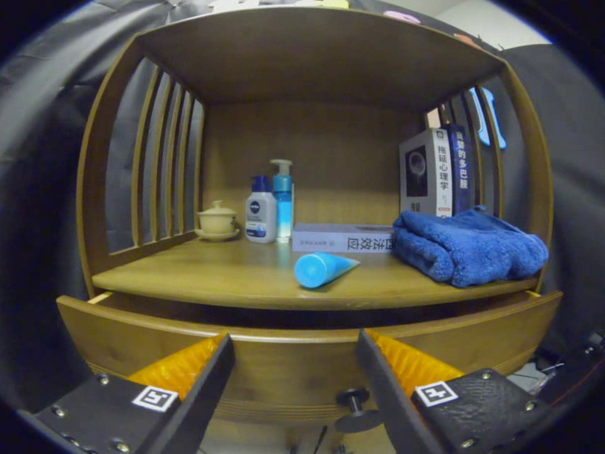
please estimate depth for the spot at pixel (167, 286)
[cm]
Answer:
19.0 centimeters
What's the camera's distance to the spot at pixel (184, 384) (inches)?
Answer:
2.9 inches
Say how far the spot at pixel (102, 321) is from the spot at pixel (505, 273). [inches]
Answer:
14.9 inches
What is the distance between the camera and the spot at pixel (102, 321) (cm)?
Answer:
13.0 centimeters
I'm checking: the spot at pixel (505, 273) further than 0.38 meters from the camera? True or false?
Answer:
false
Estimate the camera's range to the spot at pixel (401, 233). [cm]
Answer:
32.2 centimeters
